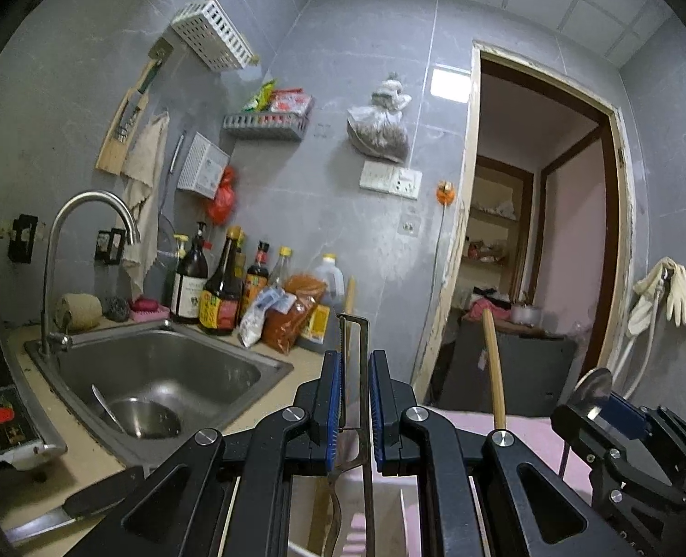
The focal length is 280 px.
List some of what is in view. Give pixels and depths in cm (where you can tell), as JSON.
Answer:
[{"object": "metal peeler", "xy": [356, 368], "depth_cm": 12.2}, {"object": "doorway", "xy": [543, 234], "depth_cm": 166.1}, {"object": "knife", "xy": [73, 506]}, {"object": "faucet", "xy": [48, 275]}, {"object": "steel sink", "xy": [165, 368], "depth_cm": 53.5}, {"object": "white holder", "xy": [303, 555]}]

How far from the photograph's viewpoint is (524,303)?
1744 mm

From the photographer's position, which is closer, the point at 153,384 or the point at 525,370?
the point at 153,384

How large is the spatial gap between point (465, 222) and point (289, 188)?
537 millimetres

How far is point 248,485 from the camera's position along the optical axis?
49 mm

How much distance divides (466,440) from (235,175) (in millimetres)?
969

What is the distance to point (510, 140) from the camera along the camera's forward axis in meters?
1.78

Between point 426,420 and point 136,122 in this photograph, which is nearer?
point 426,420

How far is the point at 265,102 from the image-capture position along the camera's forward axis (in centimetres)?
75.0

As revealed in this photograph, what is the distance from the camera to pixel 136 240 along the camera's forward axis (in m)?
0.34

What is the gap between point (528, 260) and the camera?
1790 millimetres

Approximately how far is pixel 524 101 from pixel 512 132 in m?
0.42

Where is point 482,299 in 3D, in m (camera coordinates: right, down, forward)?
(0.978, 0.139, 1.820)

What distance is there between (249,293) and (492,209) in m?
1.92

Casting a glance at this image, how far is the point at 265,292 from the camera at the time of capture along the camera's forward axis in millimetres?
691

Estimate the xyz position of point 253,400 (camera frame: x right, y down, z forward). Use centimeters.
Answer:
(-13.5, 18.1, 37.9)

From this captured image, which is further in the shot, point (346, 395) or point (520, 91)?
point (520, 91)

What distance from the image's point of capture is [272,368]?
1.738ft
